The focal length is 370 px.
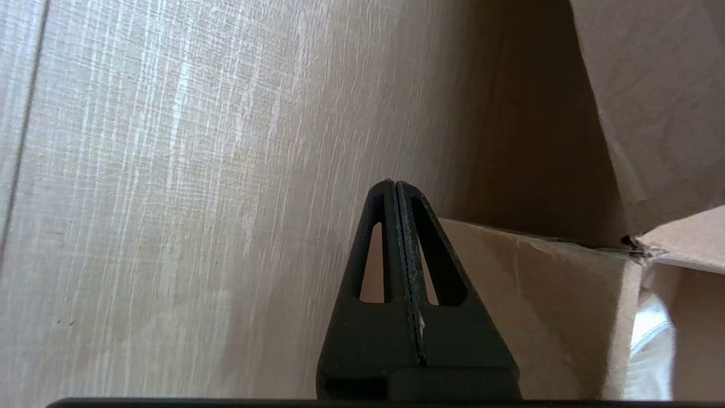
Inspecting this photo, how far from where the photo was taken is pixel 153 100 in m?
0.160

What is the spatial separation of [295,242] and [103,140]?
3.91 inches

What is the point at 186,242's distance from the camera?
175mm

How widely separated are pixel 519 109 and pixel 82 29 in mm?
266

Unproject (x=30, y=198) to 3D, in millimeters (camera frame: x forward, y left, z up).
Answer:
(141, 128, 4)

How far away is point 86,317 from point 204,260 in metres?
0.052

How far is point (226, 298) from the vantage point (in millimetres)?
187

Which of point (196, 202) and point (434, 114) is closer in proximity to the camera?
point (196, 202)

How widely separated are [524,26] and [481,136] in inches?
3.68

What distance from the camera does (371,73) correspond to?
21.4cm

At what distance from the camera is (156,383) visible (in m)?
0.176

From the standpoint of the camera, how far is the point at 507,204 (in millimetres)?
281

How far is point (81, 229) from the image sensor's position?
0.497 feet

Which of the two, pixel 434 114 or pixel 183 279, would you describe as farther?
pixel 434 114

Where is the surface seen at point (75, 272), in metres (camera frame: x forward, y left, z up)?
(0.152, 0.120, -0.026)

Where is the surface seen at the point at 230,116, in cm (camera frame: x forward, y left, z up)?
(17.7, 6.4, 4.5)

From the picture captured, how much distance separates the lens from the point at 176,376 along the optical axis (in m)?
0.180

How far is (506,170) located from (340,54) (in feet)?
0.503

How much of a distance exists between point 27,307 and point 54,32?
10.7 centimetres

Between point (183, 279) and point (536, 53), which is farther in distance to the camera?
point (536, 53)

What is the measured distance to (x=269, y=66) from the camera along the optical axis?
18.4 cm

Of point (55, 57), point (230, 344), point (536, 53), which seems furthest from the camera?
point (536, 53)

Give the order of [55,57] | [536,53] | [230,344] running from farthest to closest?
[536,53] → [230,344] → [55,57]
